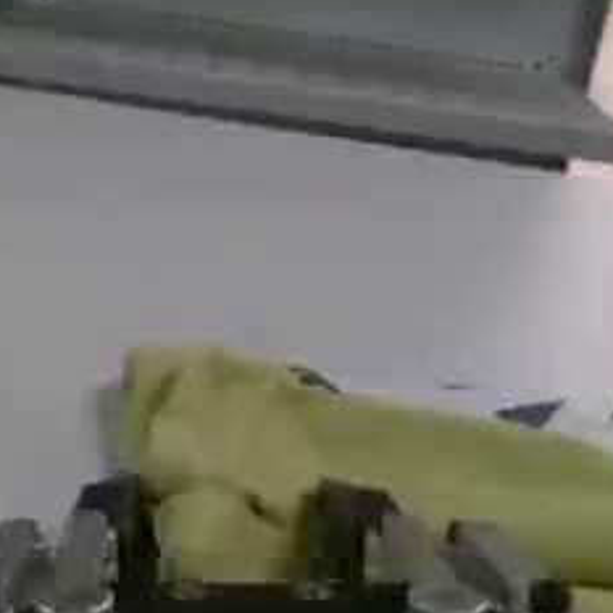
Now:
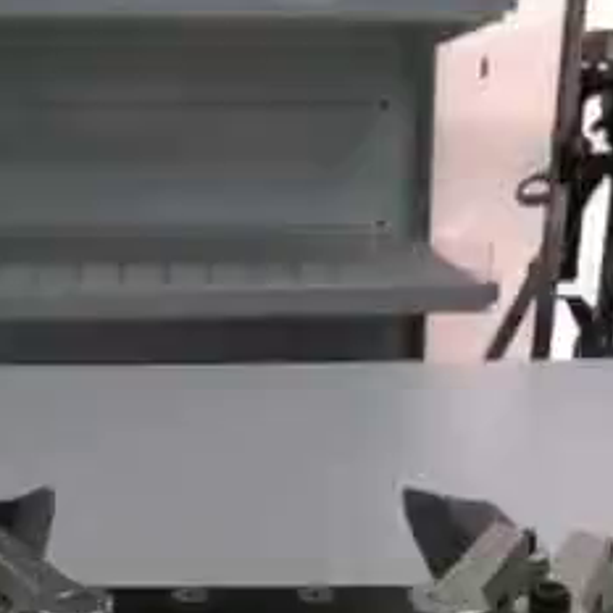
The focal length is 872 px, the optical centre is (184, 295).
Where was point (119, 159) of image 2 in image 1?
out of view
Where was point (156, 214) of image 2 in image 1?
[303, 20]
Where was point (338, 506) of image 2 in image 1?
[444, 264]
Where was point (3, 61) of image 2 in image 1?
out of view
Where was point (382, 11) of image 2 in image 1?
out of view
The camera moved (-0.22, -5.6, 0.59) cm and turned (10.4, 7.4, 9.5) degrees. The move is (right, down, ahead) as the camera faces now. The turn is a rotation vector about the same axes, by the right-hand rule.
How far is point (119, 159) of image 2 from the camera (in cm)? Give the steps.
Match in image 1: out of view, so can't triangulate
Depth ≈ 140.2 cm
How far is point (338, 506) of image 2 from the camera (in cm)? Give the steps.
Match in image 1: (444, 264)
Lens distortion: small
With the camera's turn undone = (444, 264) rotated by (-10.4, -7.4, -9.5) degrees = (331, 389)
Shift in y = 389 - 506 = -117 px
Pixels from centre = 389 - 295 = 94 px
Depth = (focal length × move down - pixels from centre × move ahead) / shift = (872 × (-5.6) - 94 × 0.59) / (-117) = (-4883.2 - 55.46) / (-117) = -4938.66 / (-117) = 42.2 cm
